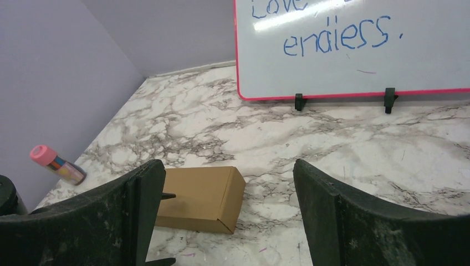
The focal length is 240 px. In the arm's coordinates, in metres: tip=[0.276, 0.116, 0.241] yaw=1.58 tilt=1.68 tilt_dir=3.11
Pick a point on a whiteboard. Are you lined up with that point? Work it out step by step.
Whiteboard: pixel (354, 44)
Where the gripper would land if lowered vertically: below the picture
Offset right in the picture ≈ 0.171 m
Offset up in the picture ≈ 0.304 m
Picture right, in the arm's axes = (cos(yaw), sin(yaw)) = (cos(1.58), sin(1.58)) = (-0.009, 1.000)
Picture up, in the arm's axes = (-sin(yaw), cos(yaw)) = (-1.000, -0.009)
Move = offset right × picture right + offset up × picture up = 0.171 × (-0.009, 1.000) + 0.304 × (-1.000, -0.009) = (-0.306, 0.168) m
Goal = tip + move = (0.276, 0.116) + (-0.306, 0.168) = (-0.030, 0.284) m
Distance to move = √((-0.306)² + 0.168²) = 0.349 m
Lined up (within 0.02 m)? 0.349 ≥ 0.02, so no
